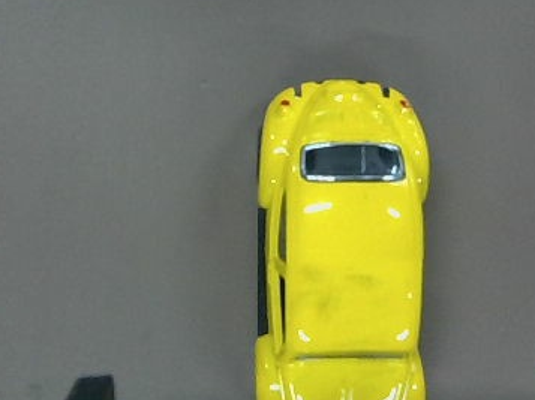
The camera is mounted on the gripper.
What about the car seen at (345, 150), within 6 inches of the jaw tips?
yes

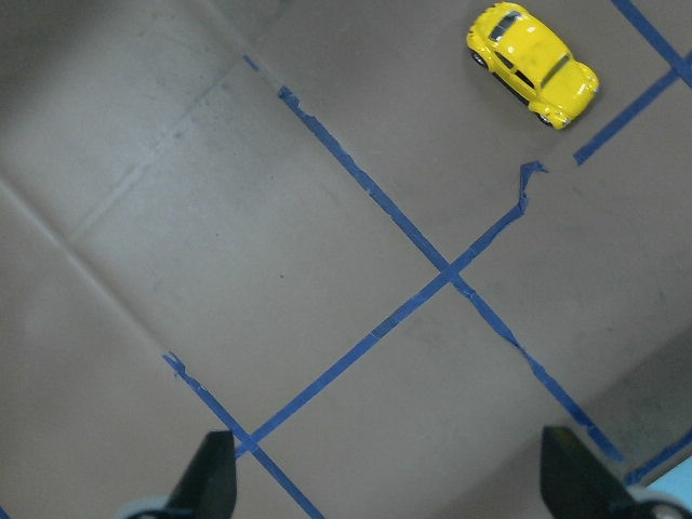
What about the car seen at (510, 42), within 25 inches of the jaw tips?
yes

